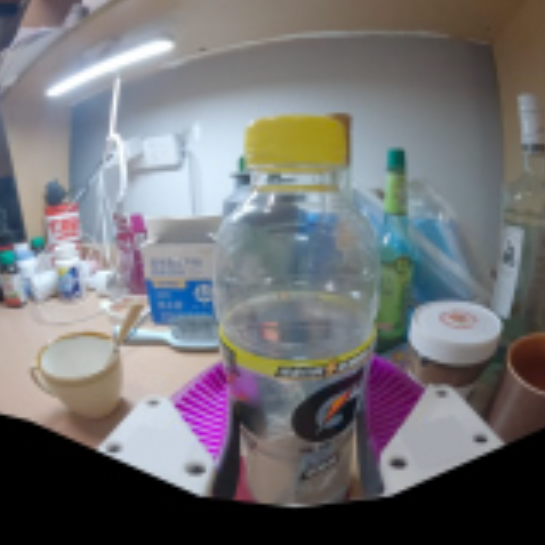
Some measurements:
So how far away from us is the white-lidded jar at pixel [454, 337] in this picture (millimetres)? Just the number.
189
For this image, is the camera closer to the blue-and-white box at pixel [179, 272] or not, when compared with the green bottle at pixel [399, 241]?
nope
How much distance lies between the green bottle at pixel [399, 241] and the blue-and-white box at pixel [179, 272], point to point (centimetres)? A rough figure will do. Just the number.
31
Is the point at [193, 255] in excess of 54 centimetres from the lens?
nope
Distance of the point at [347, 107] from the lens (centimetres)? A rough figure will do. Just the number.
51
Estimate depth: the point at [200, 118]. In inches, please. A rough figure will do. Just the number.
24
